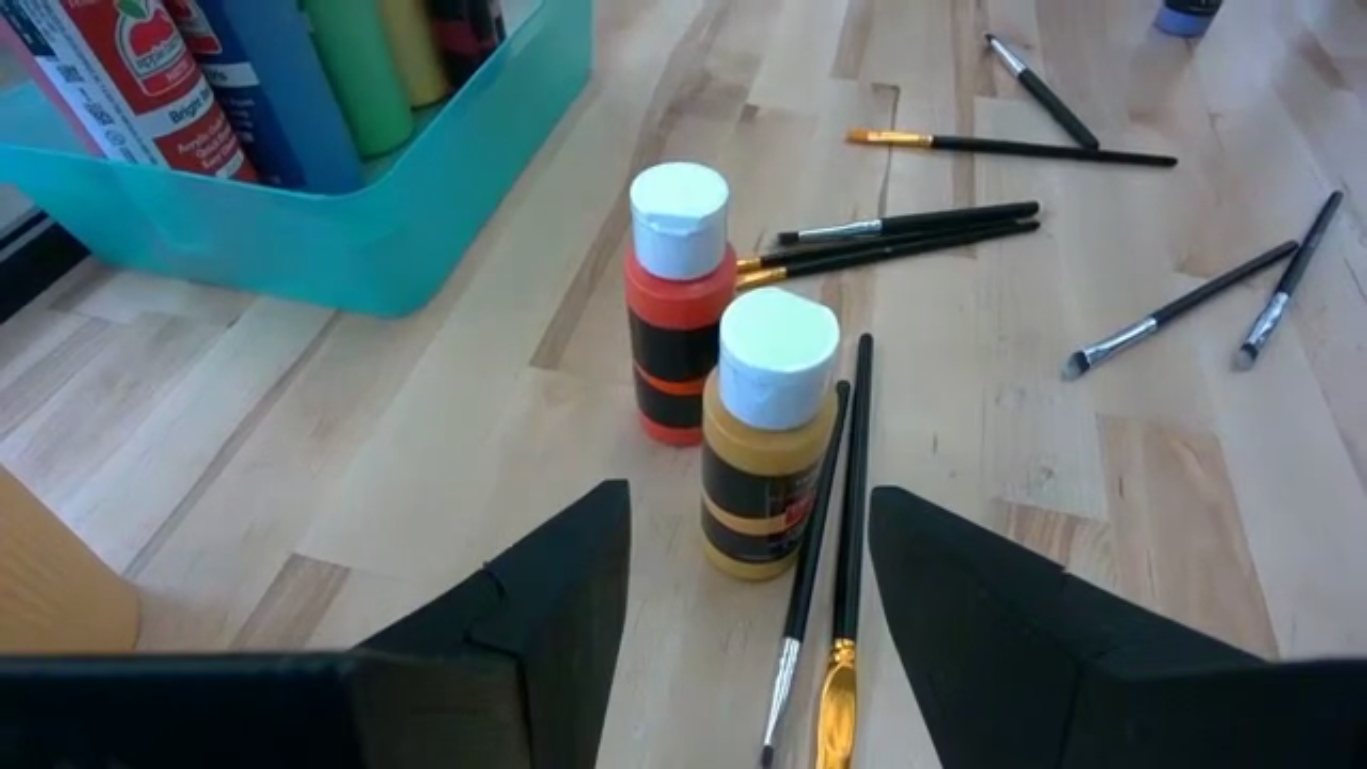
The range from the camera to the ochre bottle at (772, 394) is 16 centimeters.
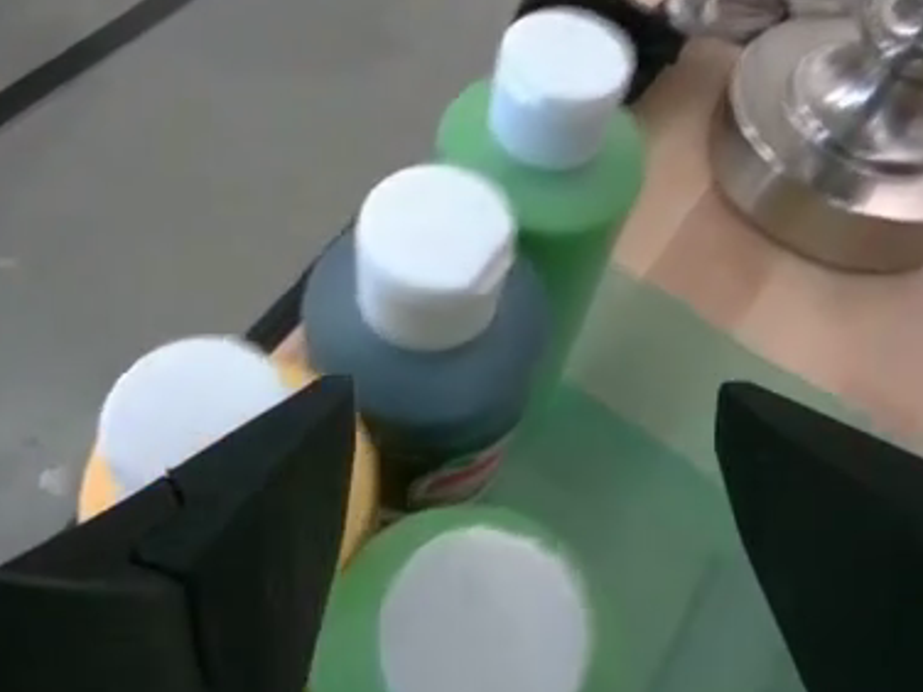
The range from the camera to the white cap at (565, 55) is 16 centimeters.
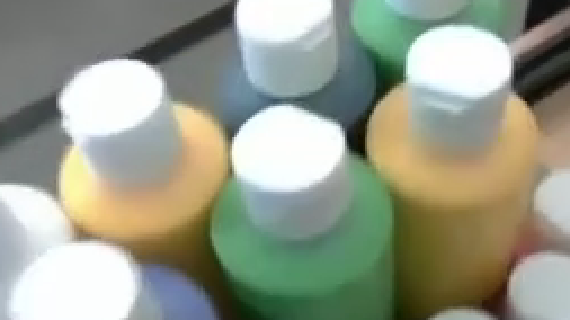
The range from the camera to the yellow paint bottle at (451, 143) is 20 centimeters.
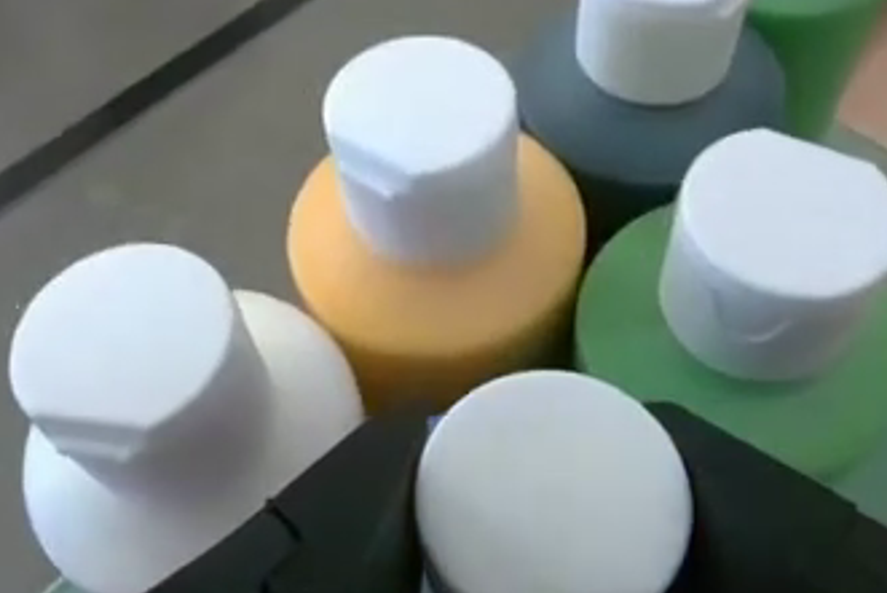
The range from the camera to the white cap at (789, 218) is 11 centimeters.
